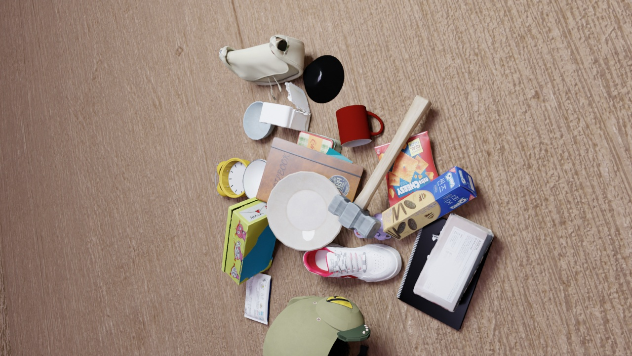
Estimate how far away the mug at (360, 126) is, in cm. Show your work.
Endpoints: (337, 125), (384, 125)
True size ~ 10.9 cm
Apparent size = 384 - 337 = 47 px
Focal length ~ 450 px
Distance from the camera = focal length * true size / apparent size = 450 * 10.9 / 47 = 104.4 cm
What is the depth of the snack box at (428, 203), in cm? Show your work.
Endpoints: (382, 230), (472, 178)
True size ~ 21.6 cm
Apparent size = sqrt((472 - 382)**2 + (230 - 178)**2) = 104 px
Distance from the camera = focal length * true size / apparent size = 450 * 21.6 / 104 = 93.5 cm
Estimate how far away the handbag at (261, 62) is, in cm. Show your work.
Endpoints: (222, 62), (304, 43)
True size ~ 21.4 cm
Apparent size = sqrt((304 - 222)**2 + (62 - 43)**2) = 84 px
Distance from the camera = focal length * true size / apparent size = 450 * 21.4 / 84 = 114.6 cm
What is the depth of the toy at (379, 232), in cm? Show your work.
Endpoints: (355, 235), (383, 223)
True size ~ 7.1 cm
Apparent size = sqrt((383 - 355)**2 + (235 - 223)**2) = 30 px
Distance from the camera = focal length * true size / apparent size = 450 * 7.1 / 30 = 106.5 cm
